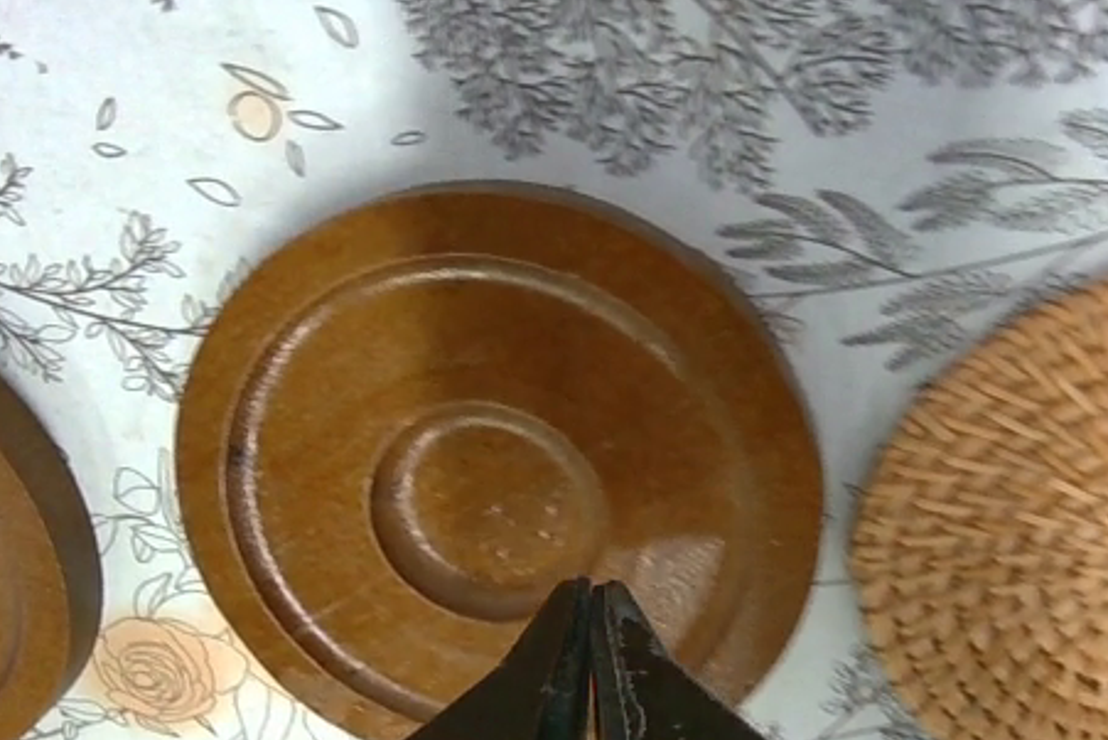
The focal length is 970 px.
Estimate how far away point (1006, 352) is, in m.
0.143
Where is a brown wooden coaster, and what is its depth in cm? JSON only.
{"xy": [480, 394], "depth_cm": 15.2}
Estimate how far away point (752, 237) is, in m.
0.146
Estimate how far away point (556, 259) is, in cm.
14.1
